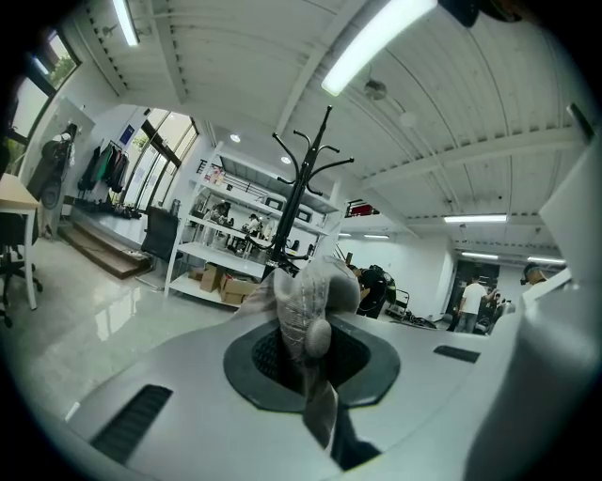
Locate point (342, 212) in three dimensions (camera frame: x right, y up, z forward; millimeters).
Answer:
(574, 396, 1992)

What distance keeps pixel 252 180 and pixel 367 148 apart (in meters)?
1.76

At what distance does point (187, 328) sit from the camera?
0.90m

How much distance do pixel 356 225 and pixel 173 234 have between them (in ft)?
17.22

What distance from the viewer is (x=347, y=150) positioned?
199.0 centimetres

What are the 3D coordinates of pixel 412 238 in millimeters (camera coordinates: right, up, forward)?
(3556, 61, 3957)

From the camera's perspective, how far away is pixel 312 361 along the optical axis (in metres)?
0.08

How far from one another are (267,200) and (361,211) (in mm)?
4409

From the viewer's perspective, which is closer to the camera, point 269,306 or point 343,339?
point 343,339

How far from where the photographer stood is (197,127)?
12.470 feet

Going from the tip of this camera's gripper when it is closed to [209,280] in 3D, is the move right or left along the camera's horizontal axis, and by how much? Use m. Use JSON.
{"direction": "left", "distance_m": 1.076}

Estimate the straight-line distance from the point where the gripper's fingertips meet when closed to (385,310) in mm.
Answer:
4409

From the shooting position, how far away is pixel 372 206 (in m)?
2.93

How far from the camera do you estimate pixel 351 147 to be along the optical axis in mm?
1880

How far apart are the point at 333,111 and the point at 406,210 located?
9.429 feet

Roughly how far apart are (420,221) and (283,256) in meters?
3.97

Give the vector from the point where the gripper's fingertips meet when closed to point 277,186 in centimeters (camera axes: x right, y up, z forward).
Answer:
(-35.2, 78.4, 173.1)

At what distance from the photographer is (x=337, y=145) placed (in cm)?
194.6

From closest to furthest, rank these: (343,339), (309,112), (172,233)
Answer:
(343,339), (172,233), (309,112)

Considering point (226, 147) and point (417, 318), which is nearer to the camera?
point (417, 318)

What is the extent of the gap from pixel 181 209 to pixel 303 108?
251.97 inches

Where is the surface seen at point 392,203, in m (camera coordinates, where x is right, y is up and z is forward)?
(2.123, 0.873, 2.990)

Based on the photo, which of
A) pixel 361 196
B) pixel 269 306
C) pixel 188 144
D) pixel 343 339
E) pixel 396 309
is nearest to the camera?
pixel 343 339

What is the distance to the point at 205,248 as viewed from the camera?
63.62 inches

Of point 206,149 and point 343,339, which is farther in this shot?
point 206,149

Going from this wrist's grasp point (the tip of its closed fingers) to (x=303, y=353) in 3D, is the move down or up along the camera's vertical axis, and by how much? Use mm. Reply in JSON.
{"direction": "down", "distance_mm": 20}

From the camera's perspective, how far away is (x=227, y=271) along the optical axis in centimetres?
155.6
